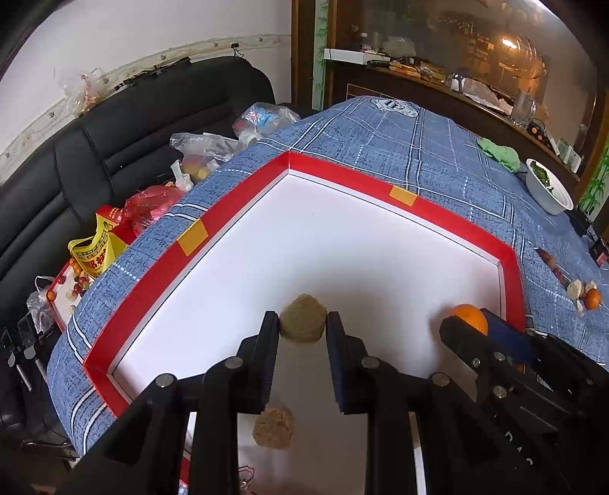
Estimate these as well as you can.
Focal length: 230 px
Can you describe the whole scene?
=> A black gripper reaches over a table covered with a patterned blue cloth, where a white board with a coloured border holds a few roundish items. Plastic bags and packages lie on a black sofa to the left. A dark wooden cabinet with a cluttered ledge and a bowl at the table's edge are on the right.
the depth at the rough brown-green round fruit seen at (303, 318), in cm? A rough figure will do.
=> 11 centimetres
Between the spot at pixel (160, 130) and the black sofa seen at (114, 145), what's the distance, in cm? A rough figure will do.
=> 19 centimetres
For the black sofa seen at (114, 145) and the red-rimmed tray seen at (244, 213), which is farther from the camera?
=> The black sofa
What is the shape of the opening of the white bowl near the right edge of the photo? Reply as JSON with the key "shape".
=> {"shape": "round"}
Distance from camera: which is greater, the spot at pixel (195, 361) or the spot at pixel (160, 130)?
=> The spot at pixel (160, 130)
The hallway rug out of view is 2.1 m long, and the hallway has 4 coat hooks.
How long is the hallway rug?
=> 2.1 m
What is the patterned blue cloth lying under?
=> The blue cloth is under the white board with the red border.
